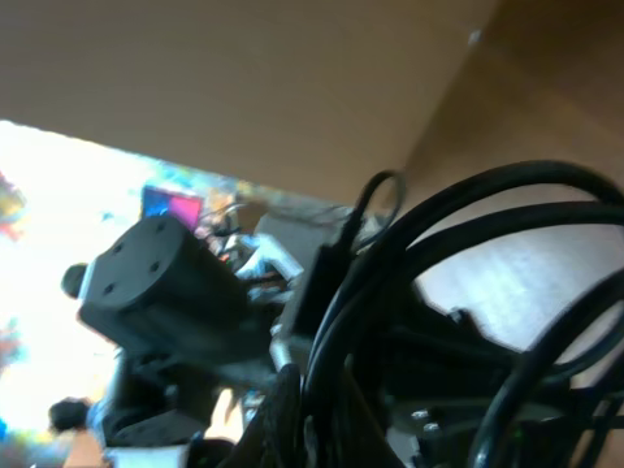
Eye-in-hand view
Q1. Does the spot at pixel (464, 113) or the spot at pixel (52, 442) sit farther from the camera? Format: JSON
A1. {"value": "spot at pixel (52, 442)"}

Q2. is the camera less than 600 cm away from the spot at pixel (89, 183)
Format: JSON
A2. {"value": true}

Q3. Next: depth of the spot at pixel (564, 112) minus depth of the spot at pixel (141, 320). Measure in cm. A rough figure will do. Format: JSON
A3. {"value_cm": 35}

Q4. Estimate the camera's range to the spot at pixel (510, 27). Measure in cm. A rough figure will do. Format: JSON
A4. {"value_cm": 68}

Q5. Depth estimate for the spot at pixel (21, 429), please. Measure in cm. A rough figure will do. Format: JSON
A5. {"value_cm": 247}

